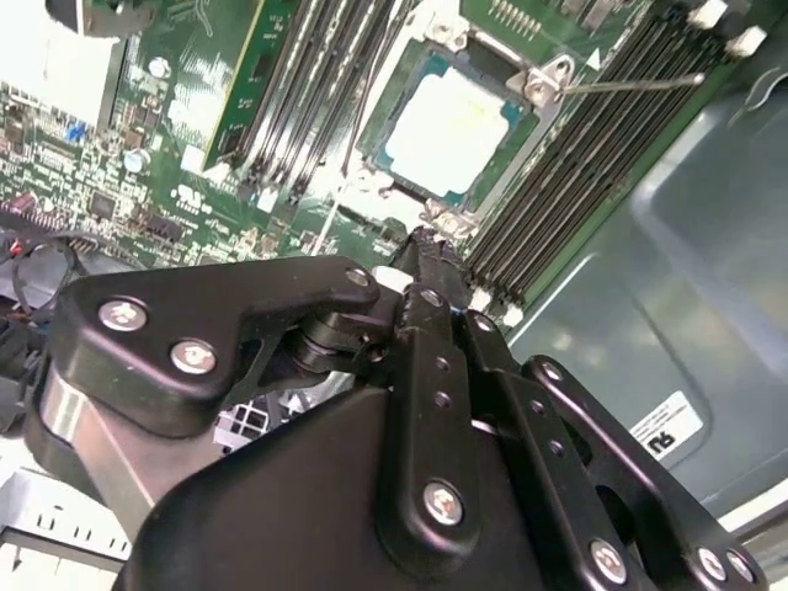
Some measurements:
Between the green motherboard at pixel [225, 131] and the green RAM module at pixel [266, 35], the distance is forty millimetres.
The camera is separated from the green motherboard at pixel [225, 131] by one hundred ninety-four millimetres.
